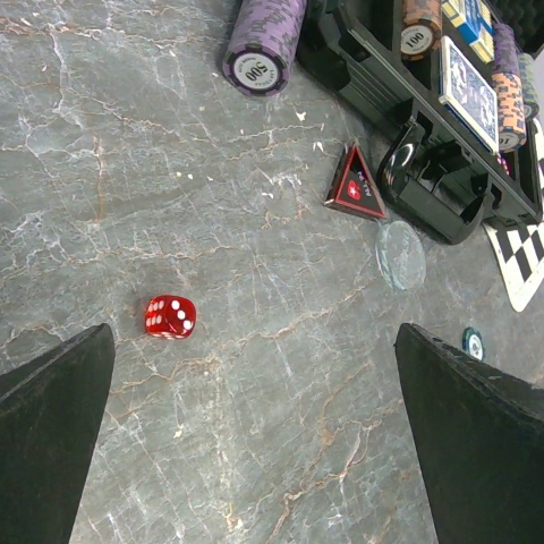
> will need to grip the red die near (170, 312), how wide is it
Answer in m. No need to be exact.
0.02 m
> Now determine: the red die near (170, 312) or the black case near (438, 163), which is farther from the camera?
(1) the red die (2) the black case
(2) the black case
